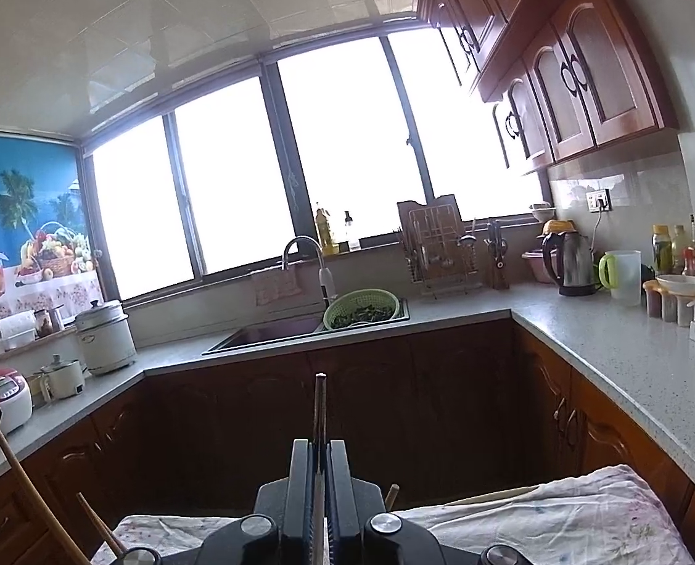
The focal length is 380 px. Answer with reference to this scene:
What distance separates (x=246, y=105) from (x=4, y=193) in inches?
57.00

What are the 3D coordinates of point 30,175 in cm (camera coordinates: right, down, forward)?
(-177.1, -73.2, 156.7)

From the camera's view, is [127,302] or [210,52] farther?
[127,302]

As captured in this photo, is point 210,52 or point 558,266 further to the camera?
point 210,52

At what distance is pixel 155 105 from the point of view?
6.506ft

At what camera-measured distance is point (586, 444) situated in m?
0.65

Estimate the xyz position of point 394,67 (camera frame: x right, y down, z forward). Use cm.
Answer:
(28.1, -120.4, 185.9)

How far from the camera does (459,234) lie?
1.59 m

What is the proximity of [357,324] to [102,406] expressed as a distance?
995 mm

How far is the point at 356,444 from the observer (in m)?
1.32

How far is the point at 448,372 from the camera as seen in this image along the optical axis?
1.24 m

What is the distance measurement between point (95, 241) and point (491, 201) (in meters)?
2.38

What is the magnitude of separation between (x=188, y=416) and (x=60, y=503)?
66.7 centimetres

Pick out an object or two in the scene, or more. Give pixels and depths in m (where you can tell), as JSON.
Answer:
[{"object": "kitchen counter", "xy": [645, 360]}, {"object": "green colander", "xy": [359, 308], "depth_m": 1.582}, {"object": "sink", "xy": [267, 329]}]

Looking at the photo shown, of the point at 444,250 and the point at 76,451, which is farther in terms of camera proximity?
the point at 444,250

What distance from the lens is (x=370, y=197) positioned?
195.8cm

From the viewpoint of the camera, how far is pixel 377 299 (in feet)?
5.16

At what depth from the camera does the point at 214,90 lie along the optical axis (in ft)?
6.44
